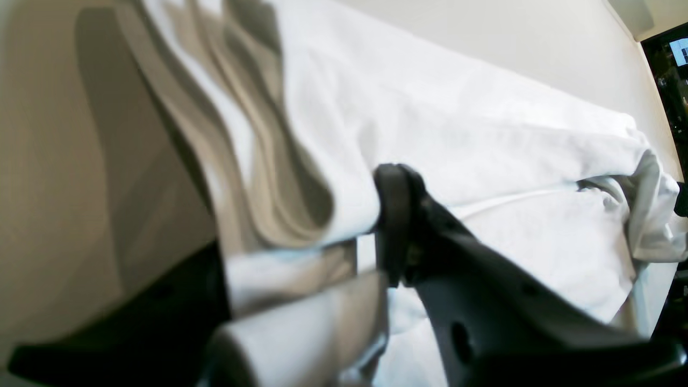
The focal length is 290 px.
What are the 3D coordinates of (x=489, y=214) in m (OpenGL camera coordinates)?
(0.085, -0.011, -0.178)

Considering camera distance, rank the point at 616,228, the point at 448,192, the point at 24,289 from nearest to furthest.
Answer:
the point at 24,289, the point at 448,192, the point at 616,228

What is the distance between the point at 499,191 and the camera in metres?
0.195

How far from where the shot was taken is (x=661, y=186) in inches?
12.52

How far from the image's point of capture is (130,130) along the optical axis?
9.6 cm

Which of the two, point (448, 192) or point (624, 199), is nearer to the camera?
point (448, 192)

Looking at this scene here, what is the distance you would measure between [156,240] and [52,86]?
5.6 centimetres

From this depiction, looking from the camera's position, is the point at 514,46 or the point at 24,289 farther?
the point at 514,46

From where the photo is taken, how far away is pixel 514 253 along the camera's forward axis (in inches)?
7.79

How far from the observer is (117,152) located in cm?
9.3

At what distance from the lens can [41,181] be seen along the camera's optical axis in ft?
0.265

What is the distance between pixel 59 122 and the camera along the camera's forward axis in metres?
0.086

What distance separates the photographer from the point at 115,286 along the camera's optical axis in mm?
86

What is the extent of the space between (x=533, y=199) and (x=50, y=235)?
0.264 meters

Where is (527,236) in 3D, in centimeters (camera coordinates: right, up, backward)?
(13.0, -2.9, -21.2)

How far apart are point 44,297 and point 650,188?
47.0cm

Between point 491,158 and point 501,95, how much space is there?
0.072m

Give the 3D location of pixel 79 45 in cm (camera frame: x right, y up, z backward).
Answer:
(-8.7, 4.9, -9.2)

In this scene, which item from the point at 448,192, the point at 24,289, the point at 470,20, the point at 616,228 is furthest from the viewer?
the point at 616,228

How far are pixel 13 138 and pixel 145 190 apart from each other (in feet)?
0.112

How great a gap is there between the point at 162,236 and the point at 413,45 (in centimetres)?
16.4

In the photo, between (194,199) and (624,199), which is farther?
(624,199)

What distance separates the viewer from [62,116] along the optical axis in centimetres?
8.7
